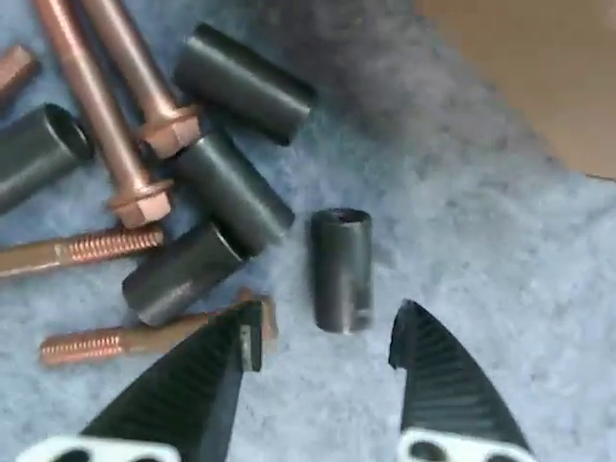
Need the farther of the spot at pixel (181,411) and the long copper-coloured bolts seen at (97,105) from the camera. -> the long copper-coloured bolts seen at (97,105)
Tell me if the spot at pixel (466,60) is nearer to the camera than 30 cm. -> yes
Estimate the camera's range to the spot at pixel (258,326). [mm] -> 112 mm
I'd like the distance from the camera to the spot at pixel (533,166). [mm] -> 133 mm
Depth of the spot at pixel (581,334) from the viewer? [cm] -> 15 cm
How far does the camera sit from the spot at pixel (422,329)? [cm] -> 11 cm
